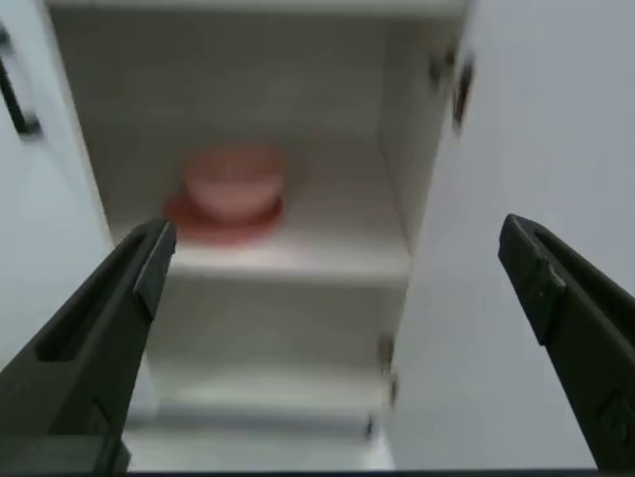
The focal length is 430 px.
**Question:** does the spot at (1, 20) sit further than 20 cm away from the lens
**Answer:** Yes

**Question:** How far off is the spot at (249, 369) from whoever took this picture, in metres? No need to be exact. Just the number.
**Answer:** 0.75

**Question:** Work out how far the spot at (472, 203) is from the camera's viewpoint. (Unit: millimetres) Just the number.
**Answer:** 389

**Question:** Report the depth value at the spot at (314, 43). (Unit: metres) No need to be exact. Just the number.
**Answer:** 0.84

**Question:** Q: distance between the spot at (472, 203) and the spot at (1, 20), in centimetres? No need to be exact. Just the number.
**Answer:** 44

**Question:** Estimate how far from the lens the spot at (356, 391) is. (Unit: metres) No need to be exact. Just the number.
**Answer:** 0.72

